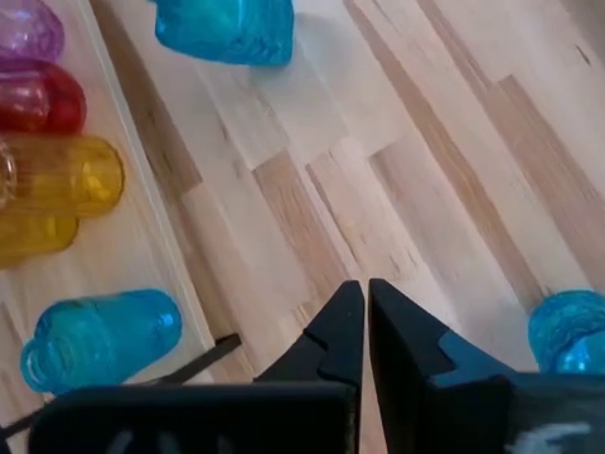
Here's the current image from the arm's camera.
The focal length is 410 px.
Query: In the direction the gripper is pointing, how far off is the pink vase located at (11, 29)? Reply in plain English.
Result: Around 24.7cm to go.
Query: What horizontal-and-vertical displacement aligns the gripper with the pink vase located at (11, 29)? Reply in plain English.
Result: Shift 25.0cm left and 8.9cm up.
